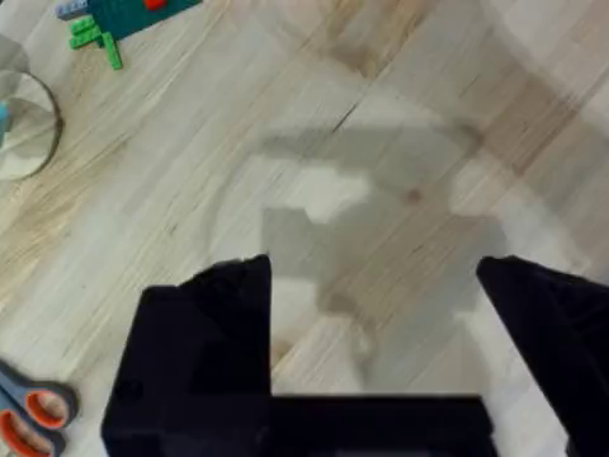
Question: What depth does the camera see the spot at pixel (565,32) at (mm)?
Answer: The distance from the camera to the spot at pixel (565,32) is 365mm.

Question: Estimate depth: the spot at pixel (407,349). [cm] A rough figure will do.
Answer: Along the camera's viewing axis, the spot at pixel (407,349) is 39cm out.

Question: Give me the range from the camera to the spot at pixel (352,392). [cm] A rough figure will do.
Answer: Relative to the camera, the spot at pixel (352,392) sits at a depth of 39cm.

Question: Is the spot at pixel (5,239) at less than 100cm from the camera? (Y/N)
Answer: Y

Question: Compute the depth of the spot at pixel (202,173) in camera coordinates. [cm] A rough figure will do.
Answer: The range from the camera to the spot at pixel (202,173) is 40cm.

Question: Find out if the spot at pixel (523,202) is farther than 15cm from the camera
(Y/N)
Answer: Y

